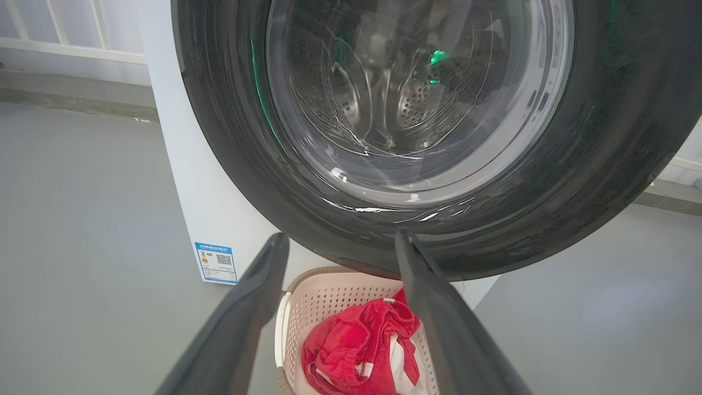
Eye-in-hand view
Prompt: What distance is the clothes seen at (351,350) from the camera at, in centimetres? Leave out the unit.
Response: 36.3

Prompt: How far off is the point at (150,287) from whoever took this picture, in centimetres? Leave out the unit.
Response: 50.6

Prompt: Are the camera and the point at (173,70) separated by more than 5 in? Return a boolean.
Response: true

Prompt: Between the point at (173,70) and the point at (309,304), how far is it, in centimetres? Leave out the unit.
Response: 39.4

